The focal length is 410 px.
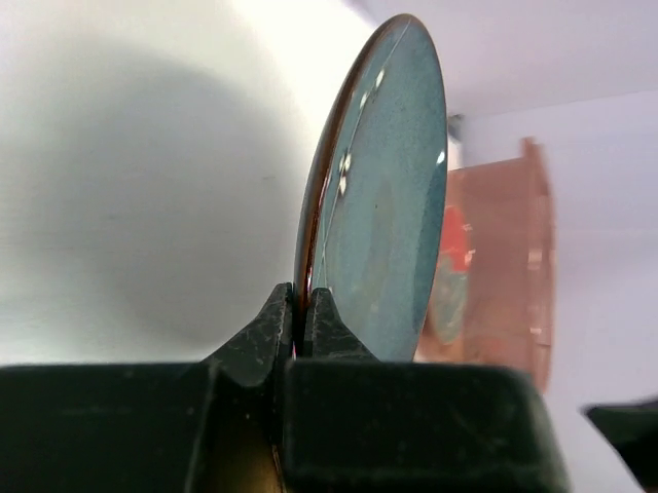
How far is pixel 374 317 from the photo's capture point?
0.683ft

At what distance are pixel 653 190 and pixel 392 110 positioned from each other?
746 millimetres

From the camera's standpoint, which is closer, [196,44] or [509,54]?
[196,44]

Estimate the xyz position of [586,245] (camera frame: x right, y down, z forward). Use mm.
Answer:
(495, -8, 746)

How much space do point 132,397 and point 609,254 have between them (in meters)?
0.881

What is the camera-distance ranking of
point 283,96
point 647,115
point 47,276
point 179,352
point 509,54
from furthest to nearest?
point 647,115 > point 509,54 > point 283,96 > point 179,352 > point 47,276

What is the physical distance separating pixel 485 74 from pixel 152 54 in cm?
56.7

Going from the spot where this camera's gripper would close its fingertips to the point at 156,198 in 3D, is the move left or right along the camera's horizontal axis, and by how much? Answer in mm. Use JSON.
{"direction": "left", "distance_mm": 86}

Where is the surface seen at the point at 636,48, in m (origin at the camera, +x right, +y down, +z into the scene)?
(0.434, -0.278, 0.550)

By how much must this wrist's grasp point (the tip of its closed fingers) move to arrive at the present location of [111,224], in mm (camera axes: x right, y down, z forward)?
(-100, -30, 52)

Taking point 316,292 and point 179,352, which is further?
point 179,352

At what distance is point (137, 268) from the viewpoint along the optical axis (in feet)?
0.697

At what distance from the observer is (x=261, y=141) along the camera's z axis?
29.7cm

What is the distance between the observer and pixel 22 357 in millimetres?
168

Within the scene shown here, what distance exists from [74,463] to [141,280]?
20.1cm

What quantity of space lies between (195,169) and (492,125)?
749 mm

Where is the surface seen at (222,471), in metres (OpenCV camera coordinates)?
(-0.011, 0.025, 0.045)

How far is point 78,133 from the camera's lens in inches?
7.38

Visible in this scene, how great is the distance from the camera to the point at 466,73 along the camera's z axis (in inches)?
24.85

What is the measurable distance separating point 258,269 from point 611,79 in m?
0.690

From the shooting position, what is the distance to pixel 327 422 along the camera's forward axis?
1.23 inches

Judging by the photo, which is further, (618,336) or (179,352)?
(618,336)

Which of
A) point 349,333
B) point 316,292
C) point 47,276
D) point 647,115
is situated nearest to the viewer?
point 349,333

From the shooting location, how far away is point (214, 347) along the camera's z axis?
10.13 inches

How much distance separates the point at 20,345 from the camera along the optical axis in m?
0.167

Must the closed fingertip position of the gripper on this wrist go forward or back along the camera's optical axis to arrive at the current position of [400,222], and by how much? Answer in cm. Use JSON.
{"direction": "forward", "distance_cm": 7.1}

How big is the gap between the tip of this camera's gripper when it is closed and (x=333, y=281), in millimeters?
17
